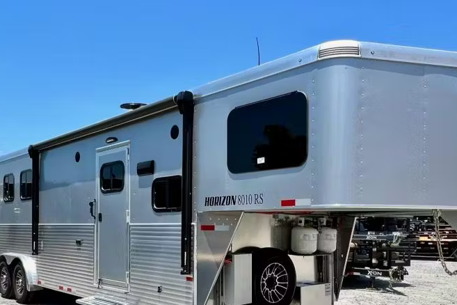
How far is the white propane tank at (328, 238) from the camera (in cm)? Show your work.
Endpoints: (327, 227), (327, 253)
Actual span ≈ 35.4 cm
Span in the image = 253 - 227 = 26 px
Focal length ≈ 500 px
Depth = focal length × actual span / span in the image = 500 × 35.4 / 26 = 680.8 cm
